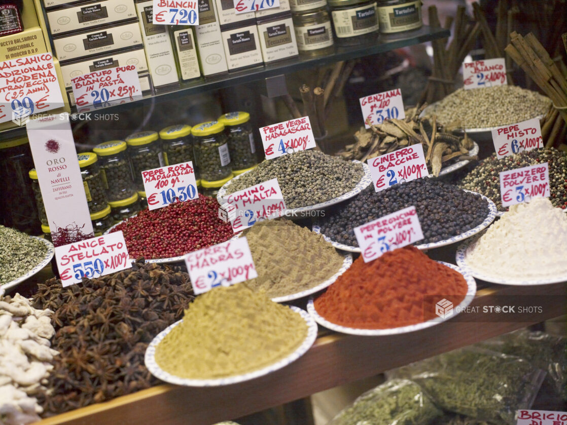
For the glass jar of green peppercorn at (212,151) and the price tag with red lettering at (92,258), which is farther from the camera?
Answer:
The glass jar of green peppercorn is the farther one.
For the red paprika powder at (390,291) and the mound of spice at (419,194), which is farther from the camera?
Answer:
The mound of spice is the farther one.
